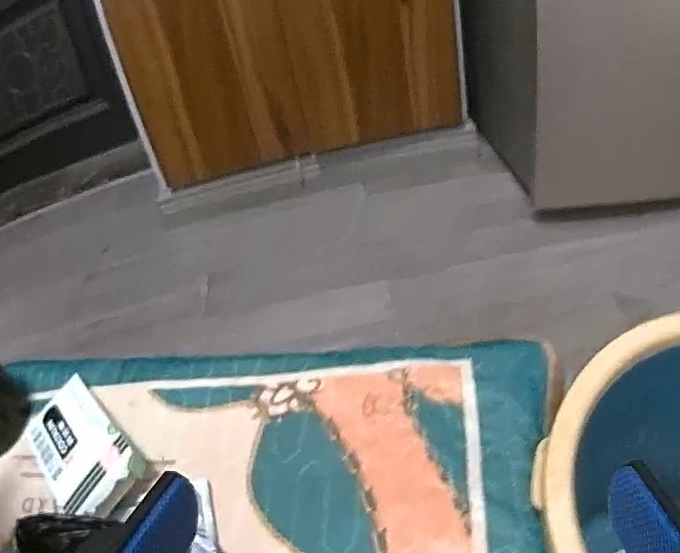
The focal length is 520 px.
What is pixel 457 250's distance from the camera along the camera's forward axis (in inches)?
31.16

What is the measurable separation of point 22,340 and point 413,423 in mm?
884

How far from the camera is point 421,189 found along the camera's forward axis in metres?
0.943

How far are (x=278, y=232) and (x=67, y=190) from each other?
858mm

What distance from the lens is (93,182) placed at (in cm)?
137.1

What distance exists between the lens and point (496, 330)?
2.151 ft

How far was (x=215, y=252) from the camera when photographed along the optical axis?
92.6cm

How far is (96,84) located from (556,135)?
1241 mm

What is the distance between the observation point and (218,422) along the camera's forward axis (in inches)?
13.50

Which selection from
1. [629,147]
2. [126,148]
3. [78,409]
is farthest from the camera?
[126,148]

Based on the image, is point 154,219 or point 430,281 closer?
point 430,281

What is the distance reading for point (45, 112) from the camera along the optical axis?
52.12 inches

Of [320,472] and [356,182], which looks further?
[356,182]

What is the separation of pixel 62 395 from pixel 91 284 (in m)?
0.656

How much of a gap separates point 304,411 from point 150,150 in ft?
2.476

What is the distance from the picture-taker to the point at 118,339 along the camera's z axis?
806 mm

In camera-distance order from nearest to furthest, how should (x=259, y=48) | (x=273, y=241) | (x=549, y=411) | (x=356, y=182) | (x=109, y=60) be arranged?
1. (x=549, y=411)
2. (x=259, y=48)
3. (x=273, y=241)
4. (x=356, y=182)
5. (x=109, y=60)

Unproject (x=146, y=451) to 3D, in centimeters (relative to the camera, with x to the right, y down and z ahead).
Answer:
(-14.2, 12.1, 33.8)

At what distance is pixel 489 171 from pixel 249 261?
1.572ft

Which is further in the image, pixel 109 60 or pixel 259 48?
pixel 109 60

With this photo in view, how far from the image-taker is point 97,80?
129.4cm

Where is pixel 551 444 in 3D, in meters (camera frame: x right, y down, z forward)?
(0.110, 0.087, 0.242)

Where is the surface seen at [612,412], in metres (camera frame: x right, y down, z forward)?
(0.178, 0.087, 0.295)
